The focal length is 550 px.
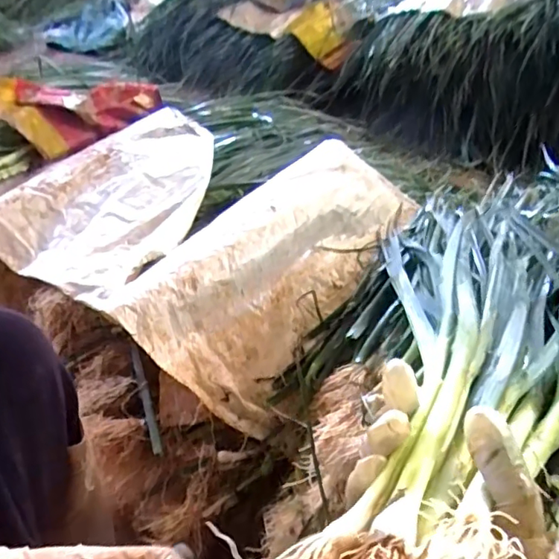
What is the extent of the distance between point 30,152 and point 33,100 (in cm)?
13.7

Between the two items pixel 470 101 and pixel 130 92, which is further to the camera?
pixel 470 101

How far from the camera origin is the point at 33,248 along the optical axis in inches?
32.98

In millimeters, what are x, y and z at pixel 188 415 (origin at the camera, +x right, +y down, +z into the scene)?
(-107, 161, 644)

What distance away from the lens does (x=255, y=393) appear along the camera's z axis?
0.657 meters

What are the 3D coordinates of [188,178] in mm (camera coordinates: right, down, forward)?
(-154, -171, 924)

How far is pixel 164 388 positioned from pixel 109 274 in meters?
0.185

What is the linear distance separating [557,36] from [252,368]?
1.460m

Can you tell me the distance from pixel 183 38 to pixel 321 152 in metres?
1.454

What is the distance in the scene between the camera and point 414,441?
269 mm

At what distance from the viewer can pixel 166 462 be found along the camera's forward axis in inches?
25.00

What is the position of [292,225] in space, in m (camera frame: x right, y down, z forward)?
(0.019, -0.078, 0.791)

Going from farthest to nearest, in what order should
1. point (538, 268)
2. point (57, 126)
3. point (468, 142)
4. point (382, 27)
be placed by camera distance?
point (382, 27)
point (468, 142)
point (57, 126)
point (538, 268)

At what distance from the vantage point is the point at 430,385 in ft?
1.039

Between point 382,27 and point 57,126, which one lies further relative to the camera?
point 382,27

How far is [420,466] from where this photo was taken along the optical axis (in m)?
0.256

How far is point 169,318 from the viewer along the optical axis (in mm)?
624

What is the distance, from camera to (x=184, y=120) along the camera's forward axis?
109.8 centimetres

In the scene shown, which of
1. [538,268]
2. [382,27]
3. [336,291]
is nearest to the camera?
[538,268]

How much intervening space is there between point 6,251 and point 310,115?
2.537 ft

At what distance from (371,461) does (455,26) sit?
1740 millimetres

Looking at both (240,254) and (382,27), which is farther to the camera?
(382,27)

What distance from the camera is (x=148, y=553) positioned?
299mm
